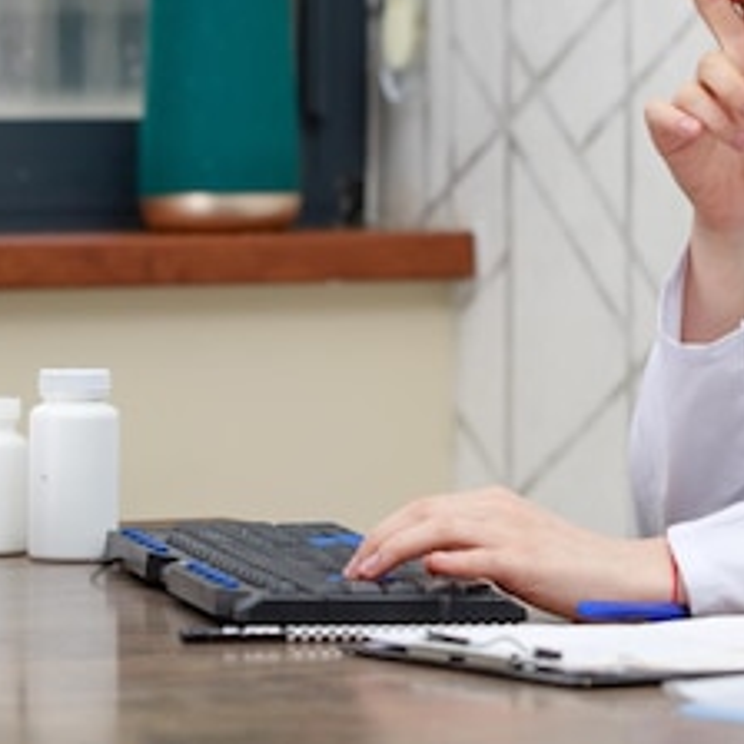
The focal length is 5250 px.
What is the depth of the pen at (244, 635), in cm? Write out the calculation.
Edge pixels: (178, 635), (293, 634)
True span across the line of sight ≈ 5.8 cm
Apparent span = √((293 − 178)² + (635 − 634)²) = 115 px
Depth = focal length × true span ÷ apparent span = 5250 × 5.8 ÷ 115 = 264.8 cm
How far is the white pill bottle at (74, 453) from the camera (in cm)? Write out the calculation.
Edge pixels: (76, 368), (72, 563)
True span across the line of sight ≈ 11.5 cm
Apparent span = √((76 − 72)² + (563 − 368)²) = 195 px
Depth = focal length × true span ÷ apparent span = 5250 × 11.5 ÷ 195 = 309.6 cm
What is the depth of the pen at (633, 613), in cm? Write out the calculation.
Edge pixels: (575, 612), (689, 612)
True span across the line of sight ≈ 5.8 cm
Apparent span = 689 − 575 = 114 px
Depth = focal length × true span ÷ apparent span = 5250 × 5.8 ÷ 114 = 267.1 cm
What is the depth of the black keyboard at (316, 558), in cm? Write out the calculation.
Edge pixels: (118, 566), (490, 585)
True span across the line of sight ≈ 19.4 cm
Apparent span = √((490 − 118)² + (585 − 566)²) = 372 px
Depth = focal length × true span ÷ apparent span = 5250 × 19.4 ÷ 372 = 273.8 cm
